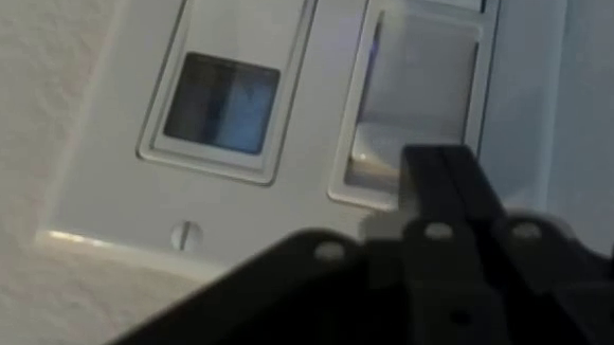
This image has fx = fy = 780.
The z-distance from the camera to the white rocker at (x=255, y=0) is 0.194 metres.
Depth comparison of pixel (x=613, y=318) and pixel (x=294, y=127): the farther is pixel (x=294, y=127).
The scene depth at the pale knob at (x=380, y=144) is 0.183 metres.
The scene depth at pixel (x=54, y=7) is 0.200 metres.
Straight-line distance, the pale knob at (x=380, y=144) to the white rocker at (x=255, y=0): 0.049 metres.
From the viewpoint of this photo, pixel (x=517, y=163) is 0.184 metres away.
